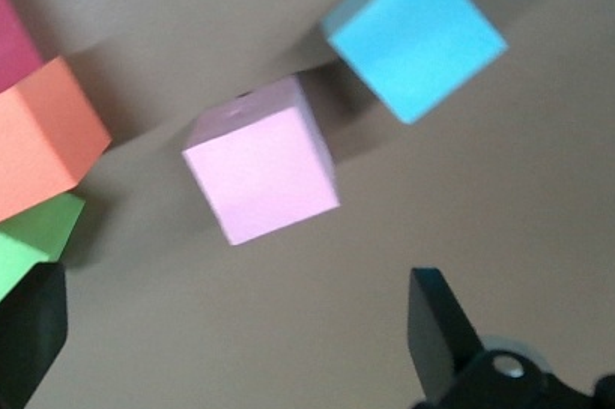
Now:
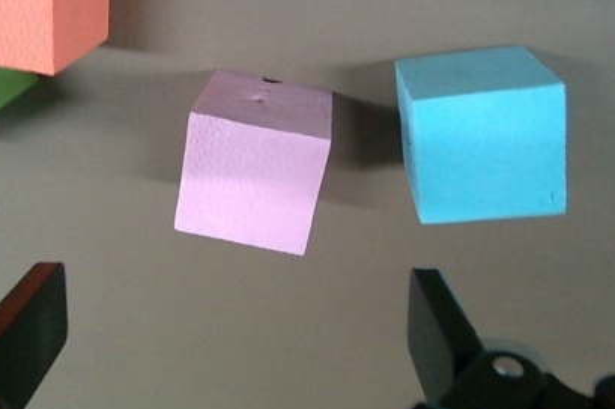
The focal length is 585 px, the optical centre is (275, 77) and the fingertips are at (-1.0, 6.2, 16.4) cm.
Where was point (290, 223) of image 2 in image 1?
[311, 186]
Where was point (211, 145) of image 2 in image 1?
[213, 165]
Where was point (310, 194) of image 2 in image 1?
[307, 154]
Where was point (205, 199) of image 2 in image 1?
[238, 208]
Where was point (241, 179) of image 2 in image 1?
[251, 176]
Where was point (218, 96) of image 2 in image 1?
[205, 128]
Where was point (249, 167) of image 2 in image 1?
[250, 163]
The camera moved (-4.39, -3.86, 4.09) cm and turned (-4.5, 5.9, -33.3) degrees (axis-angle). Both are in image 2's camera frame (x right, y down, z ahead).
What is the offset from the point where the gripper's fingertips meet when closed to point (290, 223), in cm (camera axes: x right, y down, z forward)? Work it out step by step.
Match in image 1: (311, 186)
Lens distortion: small
With the camera's turn undone = (311, 186) rotated by (4.5, -5.9, 33.3) degrees = (202, 127)
Parallax in y = 127 - 223 = -96 px
Pixels from centre = 127 - 77 = 50 px
Depth = (focal length * move down - pixels from centre * move ahead) / parallax = (585 * (-3.86) - 50 * 4.09) / (-96) = (-2258.1 - 204.5) / (-96) = -2462.6 / (-96) = 25.7 cm
Right of the camera = (x - centre x) * depth / focal length = (290 - 275) * 25.7 / 585 = 0.7 cm
Down from the camera = (y - centre y) * depth / focal length = (223 - 77) * 25.7 / 585 = 6.4 cm
From the fingertips = (right, down, depth) - fingertips = (0.7, 6.4, 25.7) - (-1.0, 6.2, 16.4) = (1.7, 0.2, 9.3) cm
Between the fingers? no
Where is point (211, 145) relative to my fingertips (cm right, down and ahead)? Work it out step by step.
Match in image 1: (213, 165)
Lens distortion: small
With the camera's turn undone = (213, 165) rotated by (4.5, -5.9, 33.3) degrees = (129, 56)
Parallax in y = 56 - 145 = -89 px
Pixels from centre = 56 - 77 = -21 px
Depth = (focal length * move down - pixels from centre * move ahead) / parallax = (585 * (-3.86) - (-21) * 4.09) / (-89) = (-2258.1 - (-85.89)) / (-89) = -2172.21 / (-89) = 24.4 cm
Right of the camera = (x - centre x) * depth / focal length = (211 - 275) * 24.4 / 585 = -2.7 cm
Down from the camera = (y - centre y) * depth / focal length = (145 - 77) * 24.4 / 585 = 2.8 cm
From the fingertips = (right, down, depth) - fingertips = (-2.7, 2.8, 24.4) - (-1.0, 6.2, 16.4) = (-1.7, -3.4, 8.0) cm
Between the fingers? no
